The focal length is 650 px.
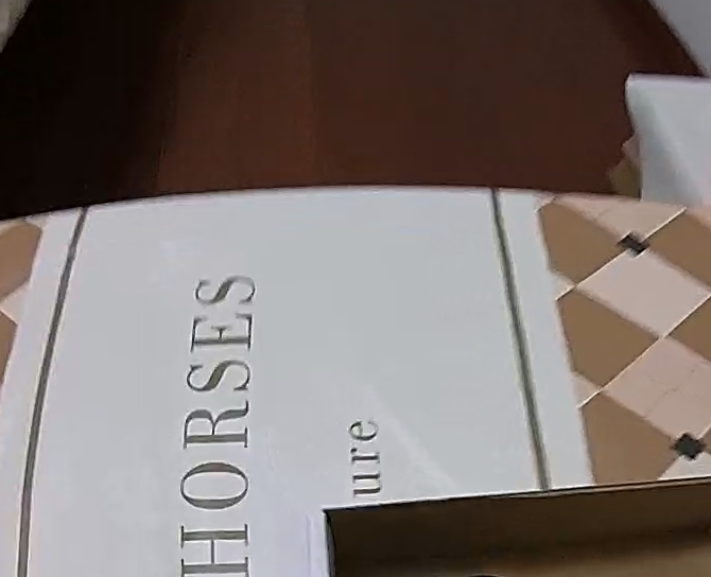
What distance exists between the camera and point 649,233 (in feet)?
1.128

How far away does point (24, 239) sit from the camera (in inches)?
13.08

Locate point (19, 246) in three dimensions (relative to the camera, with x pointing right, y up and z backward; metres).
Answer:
(-0.187, 0.032, -0.329)

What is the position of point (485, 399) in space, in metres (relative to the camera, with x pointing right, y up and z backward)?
(0.057, -0.049, -0.280)

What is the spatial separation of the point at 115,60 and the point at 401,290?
43.68 inches

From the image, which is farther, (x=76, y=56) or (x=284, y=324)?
(x=76, y=56)

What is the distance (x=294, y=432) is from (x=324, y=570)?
0.102 meters

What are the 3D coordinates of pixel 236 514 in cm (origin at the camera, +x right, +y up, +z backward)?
(-5.0, -8.8, -24.8)

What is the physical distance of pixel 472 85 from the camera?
1.153m

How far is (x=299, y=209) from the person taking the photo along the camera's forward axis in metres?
0.343

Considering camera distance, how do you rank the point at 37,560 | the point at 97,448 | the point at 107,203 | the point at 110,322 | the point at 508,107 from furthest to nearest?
1. the point at 508,107
2. the point at 107,203
3. the point at 110,322
4. the point at 97,448
5. the point at 37,560

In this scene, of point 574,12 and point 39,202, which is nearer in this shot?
point 39,202

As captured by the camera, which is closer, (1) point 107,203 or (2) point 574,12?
(1) point 107,203

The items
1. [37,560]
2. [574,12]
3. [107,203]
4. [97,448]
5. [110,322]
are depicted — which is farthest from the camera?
[574,12]

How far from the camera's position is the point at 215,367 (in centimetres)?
28.7

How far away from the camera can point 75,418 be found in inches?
10.69

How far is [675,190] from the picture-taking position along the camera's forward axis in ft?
2.460

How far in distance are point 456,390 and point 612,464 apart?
0.253 feet

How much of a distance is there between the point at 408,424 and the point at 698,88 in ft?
2.628

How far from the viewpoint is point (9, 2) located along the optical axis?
57.5cm

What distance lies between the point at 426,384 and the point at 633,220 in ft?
0.539

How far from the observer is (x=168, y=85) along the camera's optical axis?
1.131m

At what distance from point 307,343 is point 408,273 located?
2.44 inches
